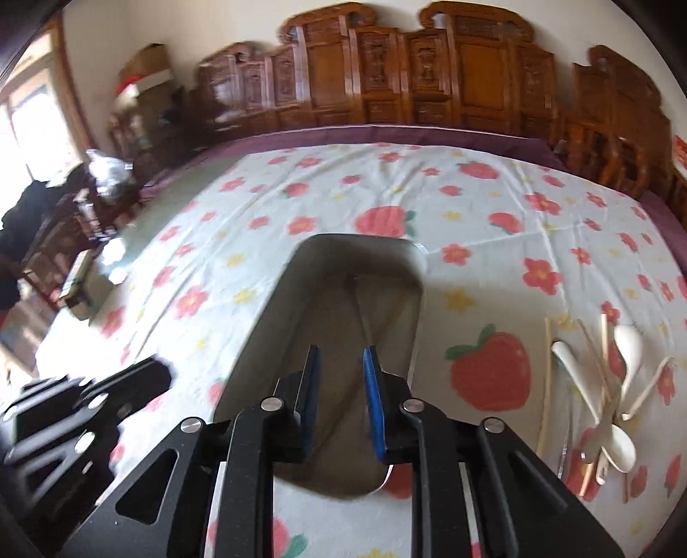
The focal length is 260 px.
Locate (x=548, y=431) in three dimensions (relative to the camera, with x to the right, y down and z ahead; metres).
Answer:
(0.164, 0.113, 0.139)

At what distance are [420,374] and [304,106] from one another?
133.0 cm

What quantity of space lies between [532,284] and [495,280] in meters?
0.046

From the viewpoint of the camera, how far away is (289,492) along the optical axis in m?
0.151

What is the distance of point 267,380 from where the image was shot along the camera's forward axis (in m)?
0.209

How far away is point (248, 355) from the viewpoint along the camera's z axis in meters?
0.184

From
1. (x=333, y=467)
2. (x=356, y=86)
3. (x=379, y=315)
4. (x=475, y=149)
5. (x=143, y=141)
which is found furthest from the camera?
(x=143, y=141)

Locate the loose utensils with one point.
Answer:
(612, 404)

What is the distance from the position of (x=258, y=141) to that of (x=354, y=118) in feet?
1.587

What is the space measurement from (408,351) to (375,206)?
0.737ft

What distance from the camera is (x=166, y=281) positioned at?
1.108 feet

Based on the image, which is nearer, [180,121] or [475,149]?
[475,149]

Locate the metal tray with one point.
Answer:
(275,344)

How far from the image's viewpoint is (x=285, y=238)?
34.4 cm

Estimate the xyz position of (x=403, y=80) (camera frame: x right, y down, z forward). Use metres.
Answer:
(0.262, -0.892, 0.842)

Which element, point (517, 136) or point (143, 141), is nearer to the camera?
point (517, 136)

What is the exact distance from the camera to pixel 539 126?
710 millimetres

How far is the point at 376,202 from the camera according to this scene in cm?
36.6

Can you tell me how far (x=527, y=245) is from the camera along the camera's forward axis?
0.267 m
